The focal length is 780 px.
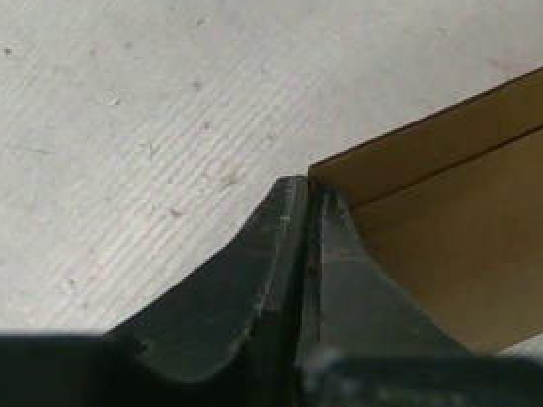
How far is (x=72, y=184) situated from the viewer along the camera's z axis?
0.242 metres

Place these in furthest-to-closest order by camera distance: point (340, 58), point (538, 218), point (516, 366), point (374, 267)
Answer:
point (340, 58) > point (538, 218) > point (374, 267) > point (516, 366)

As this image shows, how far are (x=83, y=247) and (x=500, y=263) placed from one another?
134mm

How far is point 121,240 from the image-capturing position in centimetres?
24.1

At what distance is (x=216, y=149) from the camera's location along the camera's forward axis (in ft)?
0.787

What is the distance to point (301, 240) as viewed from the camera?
0.379 feet

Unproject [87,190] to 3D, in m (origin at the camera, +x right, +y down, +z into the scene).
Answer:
(-0.055, -0.004, 0.242)

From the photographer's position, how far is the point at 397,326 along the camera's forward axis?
0.083 meters

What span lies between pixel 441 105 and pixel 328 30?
4.2 centimetres

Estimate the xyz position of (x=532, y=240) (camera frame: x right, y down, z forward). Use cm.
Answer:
(5.2, 0.7, 15.4)

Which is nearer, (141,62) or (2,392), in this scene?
(2,392)

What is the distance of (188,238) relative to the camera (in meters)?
0.240

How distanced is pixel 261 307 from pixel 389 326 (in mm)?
15

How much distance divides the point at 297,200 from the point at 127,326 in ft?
0.175

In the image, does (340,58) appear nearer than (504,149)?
No

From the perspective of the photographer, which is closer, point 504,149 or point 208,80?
point 504,149

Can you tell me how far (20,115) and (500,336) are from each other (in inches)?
6.12

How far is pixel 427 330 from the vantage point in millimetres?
82

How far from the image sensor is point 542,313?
199 mm

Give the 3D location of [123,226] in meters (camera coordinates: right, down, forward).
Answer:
(-0.044, 0.006, 0.241)

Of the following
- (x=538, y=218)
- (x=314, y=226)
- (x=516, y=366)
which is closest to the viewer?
(x=516, y=366)

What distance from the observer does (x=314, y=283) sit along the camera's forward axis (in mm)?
98
